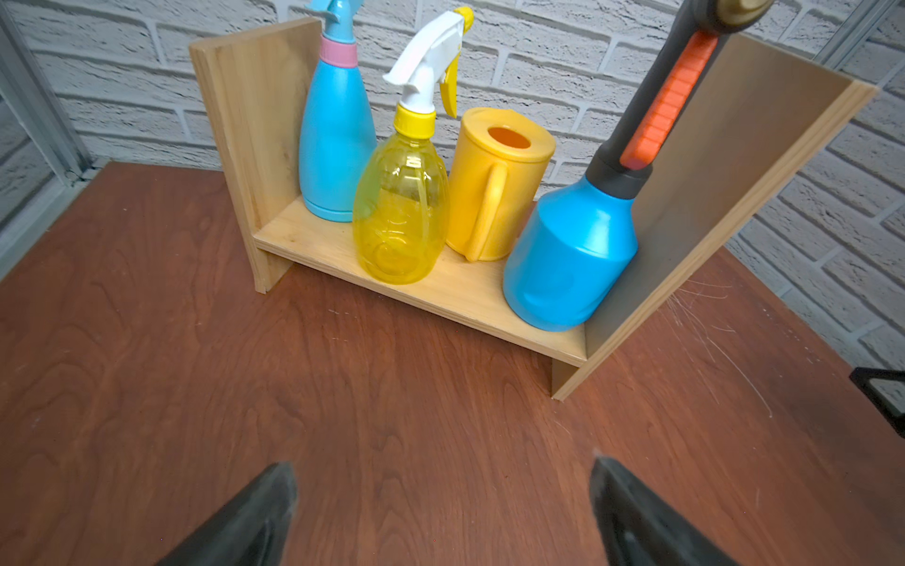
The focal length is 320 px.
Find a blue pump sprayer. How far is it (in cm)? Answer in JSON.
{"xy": [337, 140], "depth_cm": 29.3}
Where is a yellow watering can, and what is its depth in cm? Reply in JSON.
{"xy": [504, 148], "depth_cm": 27.4}
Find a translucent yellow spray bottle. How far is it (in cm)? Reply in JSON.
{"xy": [400, 213], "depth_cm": 25.8}
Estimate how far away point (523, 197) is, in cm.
30.9
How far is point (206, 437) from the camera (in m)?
0.261
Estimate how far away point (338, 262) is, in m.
0.308
